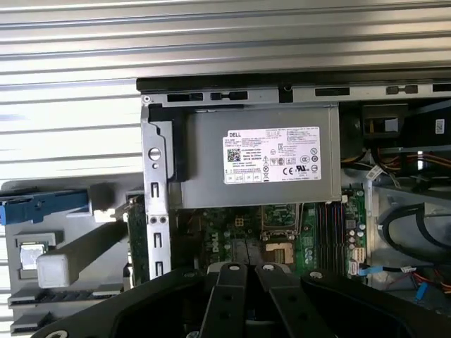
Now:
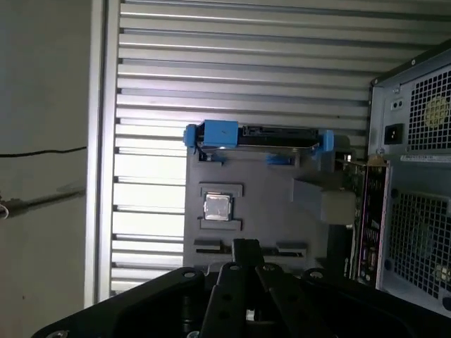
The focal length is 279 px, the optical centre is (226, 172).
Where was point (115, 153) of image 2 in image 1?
out of view
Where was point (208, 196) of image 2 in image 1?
[22, 247]
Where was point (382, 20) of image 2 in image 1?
[179, 53]
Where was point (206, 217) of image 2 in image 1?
[23, 267]
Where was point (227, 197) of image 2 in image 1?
[42, 246]
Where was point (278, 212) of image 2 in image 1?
hidden
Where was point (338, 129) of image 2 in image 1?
hidden
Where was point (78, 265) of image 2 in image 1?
hidden
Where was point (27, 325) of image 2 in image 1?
out of view
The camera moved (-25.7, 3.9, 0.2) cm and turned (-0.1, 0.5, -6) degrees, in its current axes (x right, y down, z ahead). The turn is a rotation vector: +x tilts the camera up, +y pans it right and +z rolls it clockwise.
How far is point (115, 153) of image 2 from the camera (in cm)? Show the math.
In image 1: out of view, so can't triangulate
Depth by eye ~ 37.6 cm
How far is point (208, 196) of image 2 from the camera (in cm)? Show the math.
In image 1: (22, 247)
Lens distortion: small
With the camera's turn undone = (22, 247) rotated by (0.1, -0.5, 6) degrees = (12, 225)
Shift in x = 12 - 208 = -196 px
Pixels from centre = 12 - 226 = -214 px
Depth = (focal length * move right - pixels from centre * move ahead) / shift = (279 * (-25.7) - (-214) * 0.2) / (-196) = (-7170.3 - (-42.8)) / (-196) = -7127.5 / (-196) = 36.4 cm
